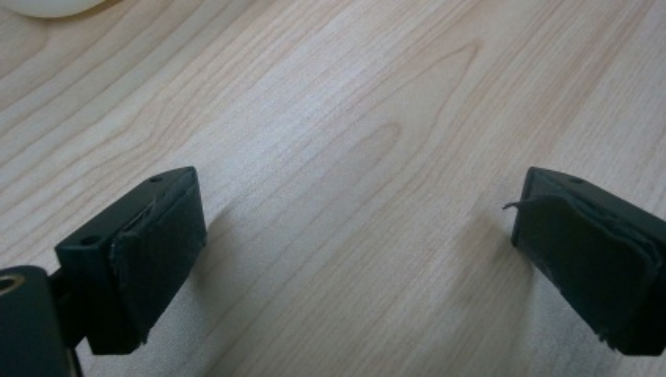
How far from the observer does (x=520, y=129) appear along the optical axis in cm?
11.2

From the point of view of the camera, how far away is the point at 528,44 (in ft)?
0.418

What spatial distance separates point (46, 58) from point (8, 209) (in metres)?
0.059

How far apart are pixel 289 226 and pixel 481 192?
59 millimetres

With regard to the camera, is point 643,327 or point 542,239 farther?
point 542,239

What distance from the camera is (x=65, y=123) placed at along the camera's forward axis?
4.45 inches

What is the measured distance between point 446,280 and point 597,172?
62 mm

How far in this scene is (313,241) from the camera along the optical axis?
98 millimetres

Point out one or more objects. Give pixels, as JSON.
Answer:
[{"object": "white box", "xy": [47, 5]}]

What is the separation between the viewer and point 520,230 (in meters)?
0.092

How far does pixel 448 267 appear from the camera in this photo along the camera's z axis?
9.5 cm

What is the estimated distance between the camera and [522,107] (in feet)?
0.381

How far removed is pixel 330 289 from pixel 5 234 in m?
0.095

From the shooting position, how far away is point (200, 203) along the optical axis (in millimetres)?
87

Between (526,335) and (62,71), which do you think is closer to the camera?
(526,335)

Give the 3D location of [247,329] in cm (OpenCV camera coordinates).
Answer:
(-2.2, 3.6, 8.8)

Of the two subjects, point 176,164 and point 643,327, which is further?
point 176,164

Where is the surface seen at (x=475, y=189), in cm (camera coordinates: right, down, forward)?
(4.3, 0.0, 10.4)
